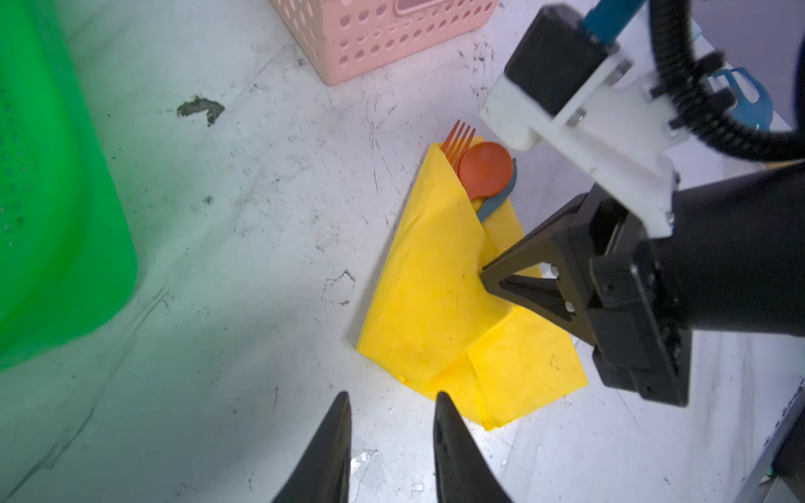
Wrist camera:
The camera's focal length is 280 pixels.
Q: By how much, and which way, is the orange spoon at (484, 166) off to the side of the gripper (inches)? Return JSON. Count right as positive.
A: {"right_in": 2.9}
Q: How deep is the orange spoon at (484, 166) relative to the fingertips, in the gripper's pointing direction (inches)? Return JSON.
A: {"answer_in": 6.6}
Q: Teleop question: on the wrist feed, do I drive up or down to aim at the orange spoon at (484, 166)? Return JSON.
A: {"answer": "up"}
